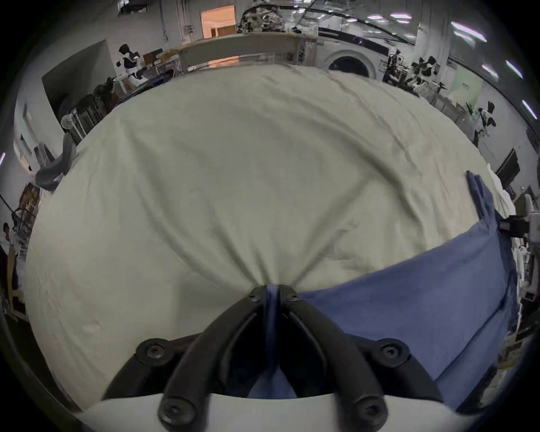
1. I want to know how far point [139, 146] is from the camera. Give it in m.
Approximately 0.190 m.
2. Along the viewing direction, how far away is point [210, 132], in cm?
Approximately 19.2 cm.
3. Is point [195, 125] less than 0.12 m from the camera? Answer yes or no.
No.
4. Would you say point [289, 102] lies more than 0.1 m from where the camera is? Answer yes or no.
Yes.
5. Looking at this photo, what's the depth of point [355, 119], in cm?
Approximately 22.1 cm.
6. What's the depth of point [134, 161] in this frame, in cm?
Approximately 17.2 cm.
